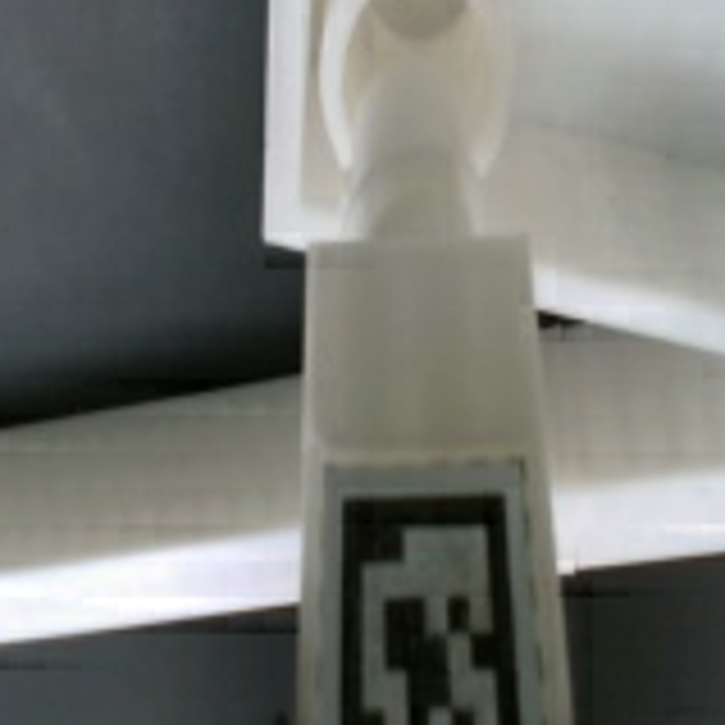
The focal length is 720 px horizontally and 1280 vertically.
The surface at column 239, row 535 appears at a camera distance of 7 in.
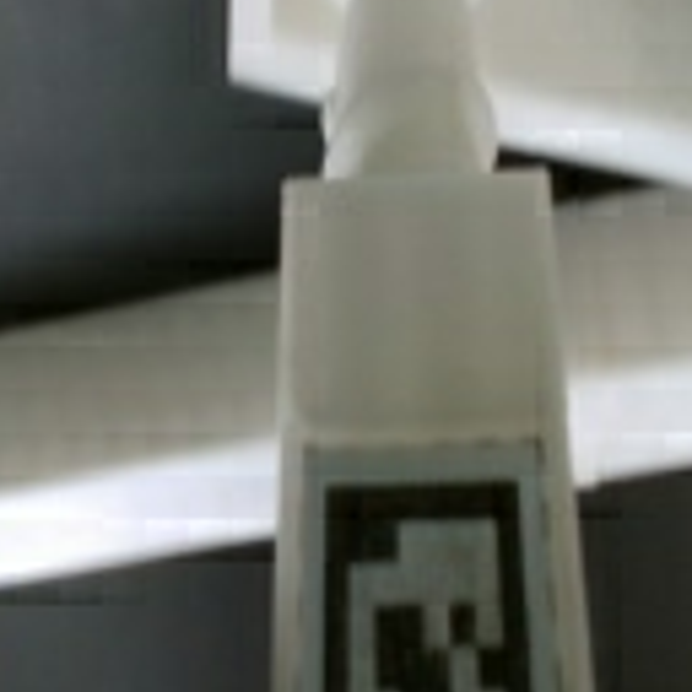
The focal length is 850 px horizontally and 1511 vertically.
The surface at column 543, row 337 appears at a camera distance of 3 in.
